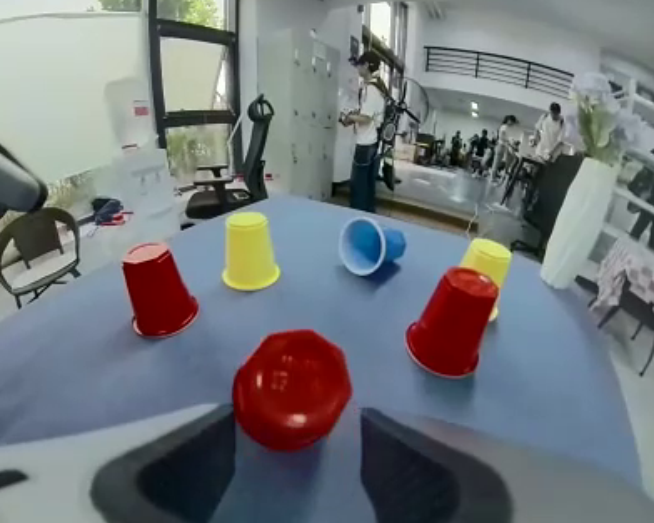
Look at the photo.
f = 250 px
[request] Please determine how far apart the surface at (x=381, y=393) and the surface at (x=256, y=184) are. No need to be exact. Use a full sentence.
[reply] The surface at (x=256, y=184) lies at a distance from the surface at (x=381, y=393) of about 1.7 m.
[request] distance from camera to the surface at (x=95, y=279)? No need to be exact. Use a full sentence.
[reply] The estimated depth of the surface at (x=95, y=279) from the camera is 0.3 m.
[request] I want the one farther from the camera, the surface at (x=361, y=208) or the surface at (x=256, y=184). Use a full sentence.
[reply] Of the surface at (x=361, y=208) and the surface at (x=256, y=184), the one farther from the camera is the surface at (x=361, y=208).
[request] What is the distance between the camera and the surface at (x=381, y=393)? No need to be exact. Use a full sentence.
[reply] Seen from the camera, the surface at (x=381, y=393) lies at a depth of 0.2 m.
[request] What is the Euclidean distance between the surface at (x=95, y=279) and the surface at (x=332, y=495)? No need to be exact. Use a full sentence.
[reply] In the real scene, the surface at (x=95, y=279) and the surface at (x=332, y=495) are separated by 0.4 m, point to point.
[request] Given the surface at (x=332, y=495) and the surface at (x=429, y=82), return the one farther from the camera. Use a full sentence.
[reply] Seen from the camera, of the surface at (x=332, y=495) and the surface at (x=429, y=82) the further one is the surface at (x=429, y=82).
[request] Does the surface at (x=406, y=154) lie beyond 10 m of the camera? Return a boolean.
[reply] False
